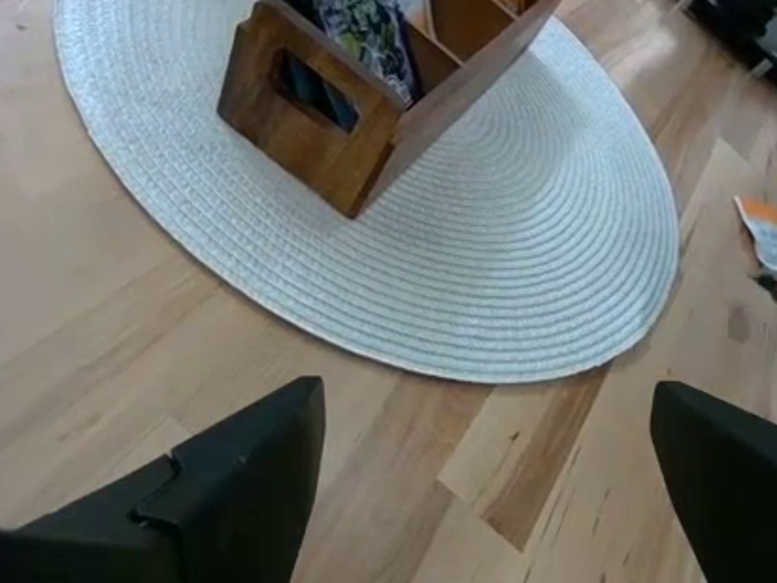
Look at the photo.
How far is the wooden tray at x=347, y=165 laterally from where the fingertips are?
A) right 54 mm
B) left 54 mm
Answer: B)
How far must I push the gripper forward so the fingertips line up with the wooden tray?
A) 175 mm
B) 107 mm
C) 284 mm
D) 66 mm
Answer: A)
How far above or below the gripper's pointing line does the wooden tray sit in the in-hand camera?
A) up 22 mm
B) down 22 mm
Answer: A)
